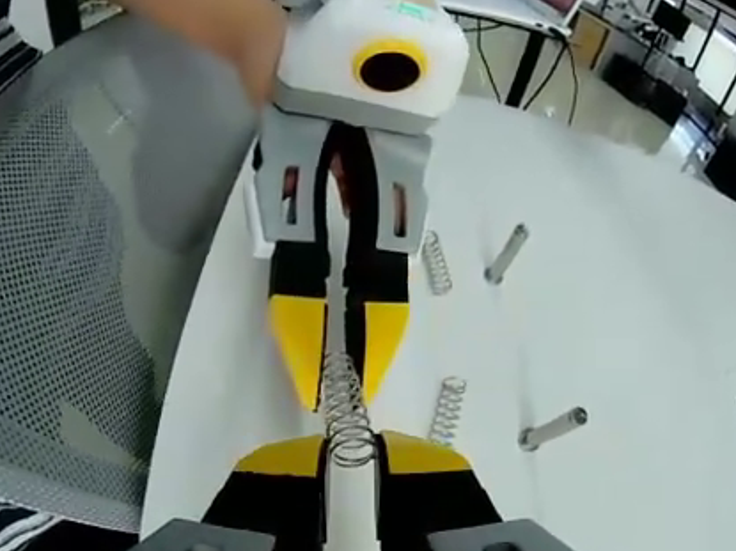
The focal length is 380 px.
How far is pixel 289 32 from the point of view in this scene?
0.122 m

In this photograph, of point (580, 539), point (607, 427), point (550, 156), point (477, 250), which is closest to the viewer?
point (580, 539)

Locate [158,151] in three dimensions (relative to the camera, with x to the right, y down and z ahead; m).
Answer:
(-0.171, -0.104, 0.264)

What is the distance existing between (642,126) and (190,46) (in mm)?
4607

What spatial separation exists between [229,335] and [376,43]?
19.4 centimetres

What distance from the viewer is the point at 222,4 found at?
164 mm

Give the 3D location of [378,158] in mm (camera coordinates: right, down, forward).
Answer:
(5, -53, 165)

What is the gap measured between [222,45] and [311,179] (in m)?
0.116

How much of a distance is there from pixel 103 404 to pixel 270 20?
0.247 meters

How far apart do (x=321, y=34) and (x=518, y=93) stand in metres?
0.792

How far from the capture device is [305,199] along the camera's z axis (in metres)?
0.150

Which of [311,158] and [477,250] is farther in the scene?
[477,250]

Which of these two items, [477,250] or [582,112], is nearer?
[477,250]

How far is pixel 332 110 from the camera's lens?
146 mm

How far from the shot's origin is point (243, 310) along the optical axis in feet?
0.802

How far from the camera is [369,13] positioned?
0.103m

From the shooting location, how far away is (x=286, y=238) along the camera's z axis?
146mm

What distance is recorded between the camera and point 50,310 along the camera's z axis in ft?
0.524

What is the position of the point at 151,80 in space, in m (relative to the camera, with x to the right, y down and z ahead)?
(-0.179, -0.166, 0.247)

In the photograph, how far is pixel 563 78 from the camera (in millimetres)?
3157

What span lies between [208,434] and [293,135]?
170 millimetres

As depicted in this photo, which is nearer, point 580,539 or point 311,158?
point 311,158

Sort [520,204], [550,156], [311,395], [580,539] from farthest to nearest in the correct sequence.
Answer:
[550,156]
[520,204]
[580,539]
[311,395]
